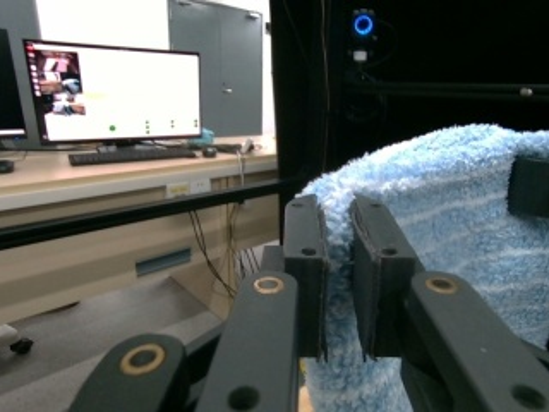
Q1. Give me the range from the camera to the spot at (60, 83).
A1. 1.4 m.

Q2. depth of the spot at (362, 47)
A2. 1.2 m.

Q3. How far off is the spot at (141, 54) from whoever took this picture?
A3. 1.5 m.

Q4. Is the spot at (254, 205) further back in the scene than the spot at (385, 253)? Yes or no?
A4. Yes.

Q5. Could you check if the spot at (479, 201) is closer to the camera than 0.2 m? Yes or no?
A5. Yes.

